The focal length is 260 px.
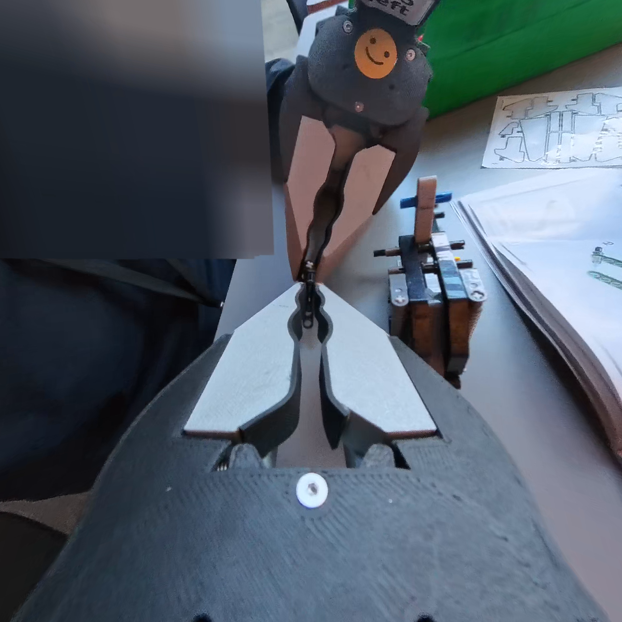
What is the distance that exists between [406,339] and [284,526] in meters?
0.11

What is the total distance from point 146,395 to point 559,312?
30.7cm

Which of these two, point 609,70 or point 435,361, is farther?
point 609,70

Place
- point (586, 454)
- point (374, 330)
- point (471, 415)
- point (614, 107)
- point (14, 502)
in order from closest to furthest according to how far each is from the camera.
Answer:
point (471, 415)
point (374, 330)
point (586, 454)
point (614, 107)
point (14, 502)

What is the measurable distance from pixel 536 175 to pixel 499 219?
0.202ft

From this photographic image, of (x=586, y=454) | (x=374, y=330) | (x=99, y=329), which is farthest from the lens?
(x=99, y=329)

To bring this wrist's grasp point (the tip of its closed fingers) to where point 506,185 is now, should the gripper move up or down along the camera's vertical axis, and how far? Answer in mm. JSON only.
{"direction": "up", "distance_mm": 92}

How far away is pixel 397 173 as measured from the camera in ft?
0.56

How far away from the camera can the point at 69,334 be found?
7.09 inches

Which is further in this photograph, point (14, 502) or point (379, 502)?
point (14, 502)

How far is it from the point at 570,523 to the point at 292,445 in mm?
137

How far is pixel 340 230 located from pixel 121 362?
20.0 cm

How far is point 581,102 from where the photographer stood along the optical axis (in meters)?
0.24

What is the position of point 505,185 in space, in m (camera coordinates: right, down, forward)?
(0.164, -0.105, 0.219)

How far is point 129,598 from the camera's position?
38mm

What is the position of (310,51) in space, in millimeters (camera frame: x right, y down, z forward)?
(0, -152, 153)

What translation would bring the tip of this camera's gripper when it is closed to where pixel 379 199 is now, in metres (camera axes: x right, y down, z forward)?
(0.046, -0.060, 0.020)

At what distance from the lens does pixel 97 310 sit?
0.20 metres

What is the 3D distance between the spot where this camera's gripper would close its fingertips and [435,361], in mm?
77

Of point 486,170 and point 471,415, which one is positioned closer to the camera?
point 471,415

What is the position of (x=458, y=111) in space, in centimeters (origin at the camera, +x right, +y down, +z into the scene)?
(16.1, -21.7, 28.5)

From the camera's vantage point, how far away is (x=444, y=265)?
129 mm

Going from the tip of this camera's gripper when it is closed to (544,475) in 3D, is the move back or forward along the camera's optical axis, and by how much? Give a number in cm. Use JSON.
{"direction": "back", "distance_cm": 2.5}

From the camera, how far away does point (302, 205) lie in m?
0.17

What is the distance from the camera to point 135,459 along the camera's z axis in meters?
0.06

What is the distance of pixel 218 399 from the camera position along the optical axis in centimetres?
7.2

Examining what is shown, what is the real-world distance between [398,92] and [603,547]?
25.0 cm
